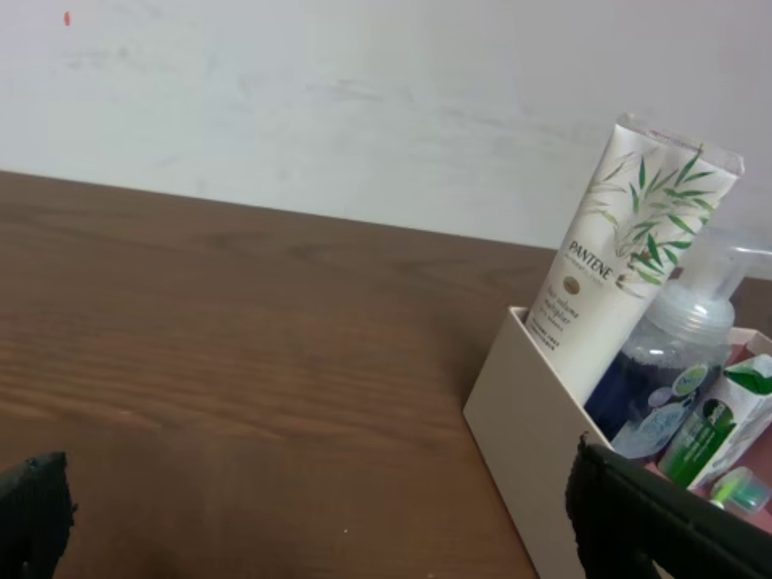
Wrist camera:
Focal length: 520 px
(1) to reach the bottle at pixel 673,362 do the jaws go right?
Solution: yes
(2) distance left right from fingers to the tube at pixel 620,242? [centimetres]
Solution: 15.2 right
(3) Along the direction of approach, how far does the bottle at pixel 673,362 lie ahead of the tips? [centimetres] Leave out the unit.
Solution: 17.5
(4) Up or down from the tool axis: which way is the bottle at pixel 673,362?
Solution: down
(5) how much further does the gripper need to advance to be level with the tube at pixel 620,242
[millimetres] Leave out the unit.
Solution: 169
